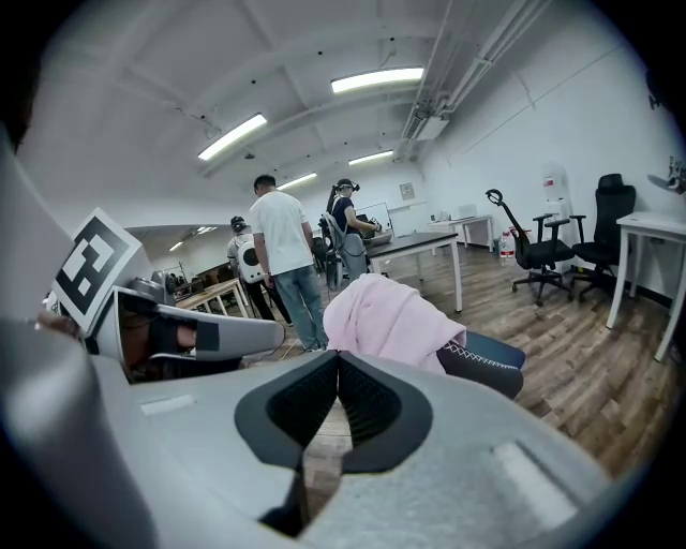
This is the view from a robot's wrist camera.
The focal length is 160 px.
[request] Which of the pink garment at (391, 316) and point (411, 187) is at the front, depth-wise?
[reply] the pink garment at (391, 316)
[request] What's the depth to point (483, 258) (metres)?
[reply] 2.250 m
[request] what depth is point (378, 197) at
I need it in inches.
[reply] 188.8 in
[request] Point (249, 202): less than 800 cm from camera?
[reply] yes
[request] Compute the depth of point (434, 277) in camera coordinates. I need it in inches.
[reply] 89.3 in
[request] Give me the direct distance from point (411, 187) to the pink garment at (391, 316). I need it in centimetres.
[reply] 567.1 cm
